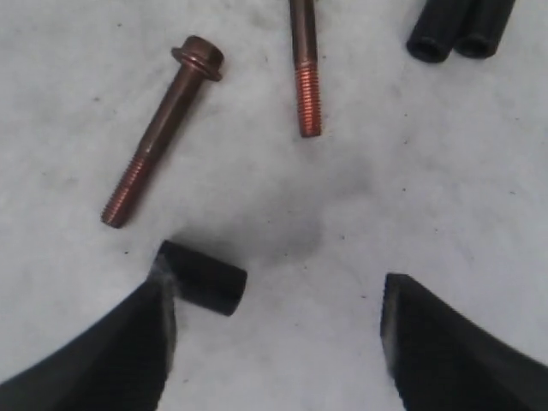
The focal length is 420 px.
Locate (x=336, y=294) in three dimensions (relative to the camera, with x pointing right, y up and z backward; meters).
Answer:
(0.026, -0.044, -0.175)

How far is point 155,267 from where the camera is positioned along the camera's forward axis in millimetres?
149

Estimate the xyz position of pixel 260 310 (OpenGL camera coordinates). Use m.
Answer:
(-0.006, -0.049, -0.168)

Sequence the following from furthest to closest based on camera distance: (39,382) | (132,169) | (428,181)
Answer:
1. (428,181)
2. (132,169)
3. (39,382)

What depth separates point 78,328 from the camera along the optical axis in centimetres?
15.3

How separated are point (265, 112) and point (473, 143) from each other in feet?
0.309

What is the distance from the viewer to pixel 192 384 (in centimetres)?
16.2

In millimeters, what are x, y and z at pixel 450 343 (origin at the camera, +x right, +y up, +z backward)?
(33, -29, -80)

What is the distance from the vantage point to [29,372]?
7.2cm

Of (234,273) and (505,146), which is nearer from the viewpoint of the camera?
(234,273)

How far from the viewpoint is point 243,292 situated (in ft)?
0.502

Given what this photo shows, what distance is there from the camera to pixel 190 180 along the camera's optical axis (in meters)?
0.161

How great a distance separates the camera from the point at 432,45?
0.578ft

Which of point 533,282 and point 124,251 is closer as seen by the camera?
point 124,251

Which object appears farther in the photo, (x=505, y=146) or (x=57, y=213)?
(x=505, y=146)

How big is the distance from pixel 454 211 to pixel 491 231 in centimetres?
2.1

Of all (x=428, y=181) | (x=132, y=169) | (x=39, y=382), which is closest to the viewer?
(x=39, y=382)

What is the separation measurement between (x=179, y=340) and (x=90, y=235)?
0.051m

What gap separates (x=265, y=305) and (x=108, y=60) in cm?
10.9

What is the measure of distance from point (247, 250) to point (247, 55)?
0.076 meters

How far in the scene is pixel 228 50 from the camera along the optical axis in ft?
0.536

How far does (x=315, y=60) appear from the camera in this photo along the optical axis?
162 millimetres

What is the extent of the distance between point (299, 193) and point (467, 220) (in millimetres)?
78
